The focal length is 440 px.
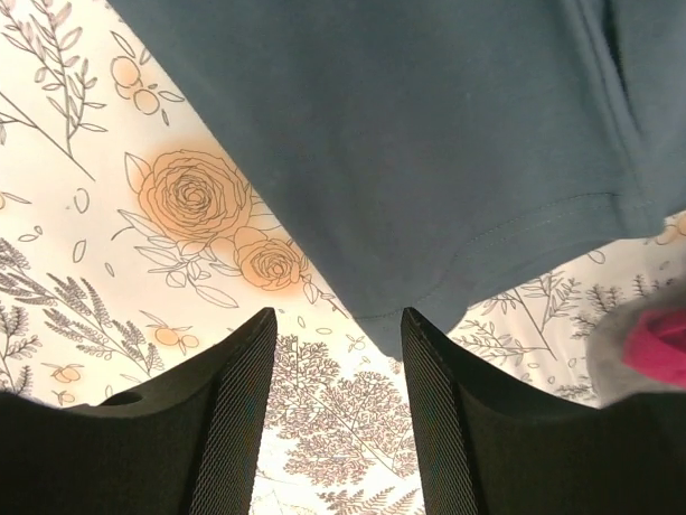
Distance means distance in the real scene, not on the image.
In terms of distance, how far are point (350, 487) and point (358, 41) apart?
10.70 inches

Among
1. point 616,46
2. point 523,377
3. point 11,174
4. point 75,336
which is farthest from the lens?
point 523,377

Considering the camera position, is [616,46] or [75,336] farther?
[75,336]

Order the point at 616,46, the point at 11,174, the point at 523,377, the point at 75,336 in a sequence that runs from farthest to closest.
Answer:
the point at 523,377 > the point at 75,336 > the point at 11,174 > the point at 616,46

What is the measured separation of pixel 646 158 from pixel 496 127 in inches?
2.06

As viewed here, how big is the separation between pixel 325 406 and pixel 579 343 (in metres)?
0.137

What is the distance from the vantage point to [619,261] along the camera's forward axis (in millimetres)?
193

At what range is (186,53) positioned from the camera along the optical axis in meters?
0.139

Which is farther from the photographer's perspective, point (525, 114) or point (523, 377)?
point (523, 377)

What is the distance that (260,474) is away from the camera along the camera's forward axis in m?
0.281

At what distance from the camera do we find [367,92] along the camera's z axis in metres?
0.148

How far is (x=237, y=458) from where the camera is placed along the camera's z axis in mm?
94

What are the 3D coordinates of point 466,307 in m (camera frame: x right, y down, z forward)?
(0.057, 0.023, 0.203)

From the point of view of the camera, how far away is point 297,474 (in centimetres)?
28.2

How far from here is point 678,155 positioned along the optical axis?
6.08 inches

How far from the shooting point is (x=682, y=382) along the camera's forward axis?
0.206 meters

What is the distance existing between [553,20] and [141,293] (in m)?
0.188

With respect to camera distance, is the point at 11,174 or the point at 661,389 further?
the point at 661,389

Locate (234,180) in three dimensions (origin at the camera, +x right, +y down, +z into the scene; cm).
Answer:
(-4.1, -2.9, 16.5)

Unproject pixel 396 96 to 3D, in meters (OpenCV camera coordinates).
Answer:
(0.018, -0.054, 0.149)

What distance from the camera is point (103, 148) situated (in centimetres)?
15.5

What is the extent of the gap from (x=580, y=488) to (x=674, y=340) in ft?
0.622

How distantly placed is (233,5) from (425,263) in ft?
0.388
